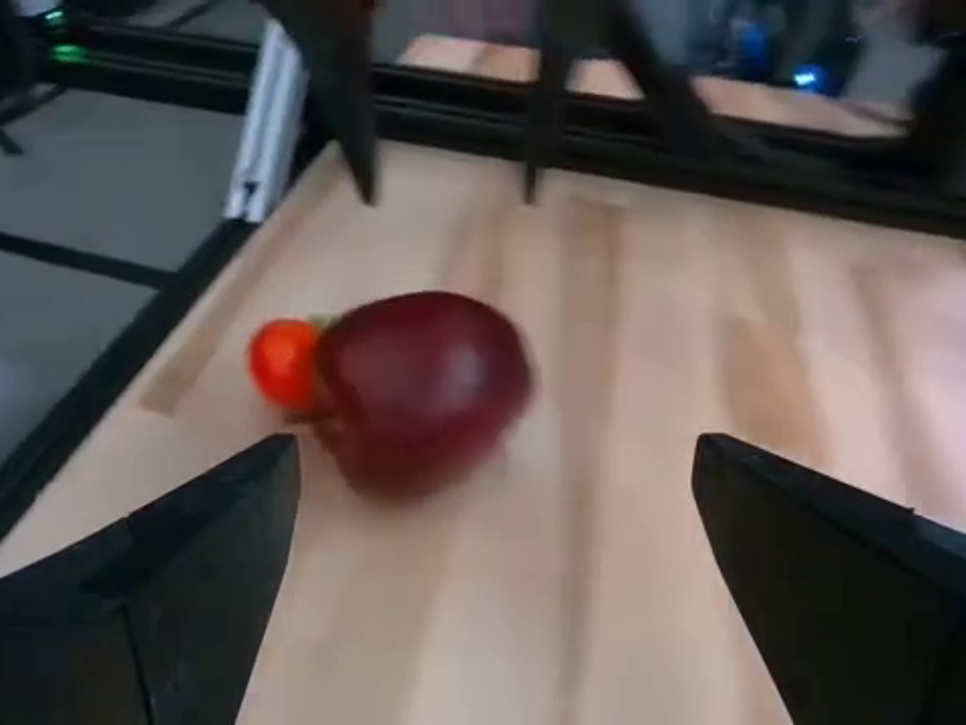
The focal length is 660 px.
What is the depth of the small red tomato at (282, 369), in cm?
24.3
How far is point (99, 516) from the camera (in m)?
0.217
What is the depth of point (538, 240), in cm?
34.8
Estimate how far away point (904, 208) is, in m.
0.368
